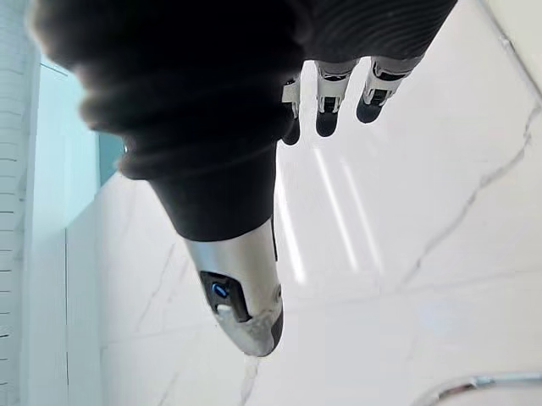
<question>Range to the surface at column 499, row 150?</question>
<answer>44.3 cm</answer>
<question>checking depth order, the surface at column 238, row 323 or the surface at column 407, row 168 nearer the camera?</question>
<answer>the surface at column 238, row 323</answer>
<question>Given the surface at column 510, row 152 and the surface at column 248, row 268, return the one closer to the camera.</question>
<answer>the surface at column 248, row 268</answer>
<question>Would you say the surface at column 341, row 52 is behind the surface at column 157, row 326, depth-wise, from the camera's view?</question>
<answer>no</answer>
<question>Roughly how far is the surface at column 157, row 326 from the surface at column 407, row 168 in the actual scene?</question>
<answer>112.2 cm</answer>
